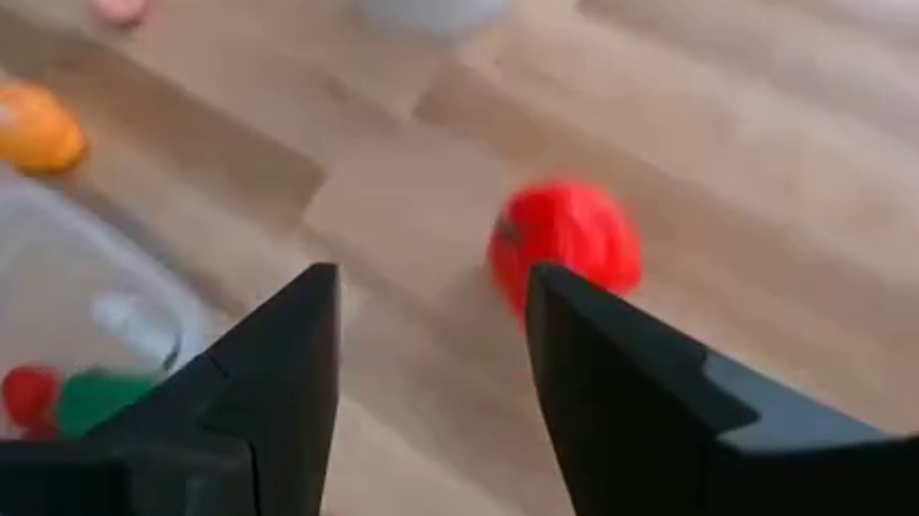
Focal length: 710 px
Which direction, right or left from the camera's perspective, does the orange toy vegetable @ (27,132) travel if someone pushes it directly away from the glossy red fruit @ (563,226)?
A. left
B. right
A.
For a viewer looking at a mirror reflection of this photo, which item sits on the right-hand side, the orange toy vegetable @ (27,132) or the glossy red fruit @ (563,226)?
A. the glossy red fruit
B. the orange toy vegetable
B.
